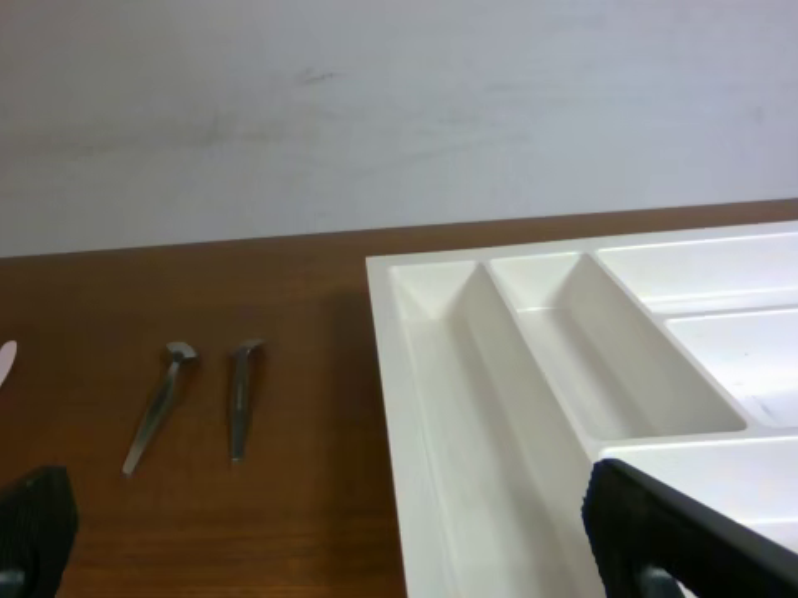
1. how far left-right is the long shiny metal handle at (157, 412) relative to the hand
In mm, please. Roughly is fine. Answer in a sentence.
With respect to the gripper tips, the lateral displacement of the long shiny metal handle at (157, 412) is 124 mm left.
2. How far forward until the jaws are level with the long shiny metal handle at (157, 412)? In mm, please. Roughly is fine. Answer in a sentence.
Looking down the gripper's axis, the fingertips are behind the long shiny metal handle at (157, 412) by 232 mm.
